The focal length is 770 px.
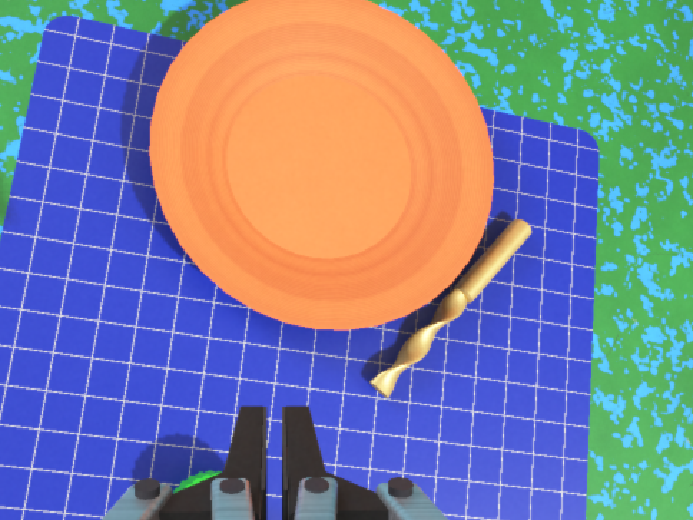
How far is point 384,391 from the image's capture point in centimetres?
32.3

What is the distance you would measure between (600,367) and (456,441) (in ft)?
0.267

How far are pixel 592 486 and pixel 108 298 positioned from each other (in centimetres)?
22.9

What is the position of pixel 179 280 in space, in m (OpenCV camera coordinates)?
(-0.070, 0.008, 0.315)

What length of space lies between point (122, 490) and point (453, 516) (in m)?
0.139

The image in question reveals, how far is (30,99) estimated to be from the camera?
12.34 inches

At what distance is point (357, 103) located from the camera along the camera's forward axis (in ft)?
1.154

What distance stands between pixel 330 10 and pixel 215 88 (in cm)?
6.3

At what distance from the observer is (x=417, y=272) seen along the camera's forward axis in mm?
331

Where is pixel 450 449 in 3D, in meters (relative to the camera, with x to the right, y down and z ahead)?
(0.045, 0.082, 0.333)

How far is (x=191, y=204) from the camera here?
1.013 feet

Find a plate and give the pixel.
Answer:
[321,159]

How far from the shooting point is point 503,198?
36.8cm

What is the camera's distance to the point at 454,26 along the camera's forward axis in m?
0.381

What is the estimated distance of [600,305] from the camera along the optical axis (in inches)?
14.58
